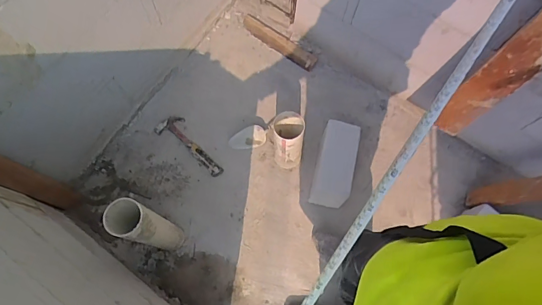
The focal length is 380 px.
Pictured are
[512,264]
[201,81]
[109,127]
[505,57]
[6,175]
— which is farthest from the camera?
[201,81]

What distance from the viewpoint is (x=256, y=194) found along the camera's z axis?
1.292 metres

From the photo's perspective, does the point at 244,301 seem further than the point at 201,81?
No

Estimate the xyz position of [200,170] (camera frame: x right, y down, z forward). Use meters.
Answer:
(-0.244, 0.063, 1.319)

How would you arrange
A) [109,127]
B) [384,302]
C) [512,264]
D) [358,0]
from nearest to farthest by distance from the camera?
[512,264]
[384,302]
[358,0]
[109,127]

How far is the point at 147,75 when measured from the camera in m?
1.325

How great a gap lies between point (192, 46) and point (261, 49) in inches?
10.62

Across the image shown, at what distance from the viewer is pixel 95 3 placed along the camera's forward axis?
0.992 meters

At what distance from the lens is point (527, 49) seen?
798mm

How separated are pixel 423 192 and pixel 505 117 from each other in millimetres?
339

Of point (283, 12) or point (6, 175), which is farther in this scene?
point (283, 12)

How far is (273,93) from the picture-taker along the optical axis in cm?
142.9

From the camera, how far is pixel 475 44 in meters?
0.484

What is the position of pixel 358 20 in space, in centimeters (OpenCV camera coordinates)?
(26.7, -40.5, 117.0)

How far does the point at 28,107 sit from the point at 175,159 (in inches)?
19.18

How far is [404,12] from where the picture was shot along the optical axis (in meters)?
1.037

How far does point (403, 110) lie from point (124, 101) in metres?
0.974

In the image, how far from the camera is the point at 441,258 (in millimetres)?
373

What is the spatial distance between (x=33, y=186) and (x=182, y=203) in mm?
439

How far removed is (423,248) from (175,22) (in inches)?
46.63

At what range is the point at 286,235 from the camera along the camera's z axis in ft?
4.088

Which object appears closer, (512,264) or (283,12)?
(512,264)

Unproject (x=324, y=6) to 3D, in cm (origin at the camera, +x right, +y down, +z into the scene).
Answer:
(17.2, -47.3, 123.6)
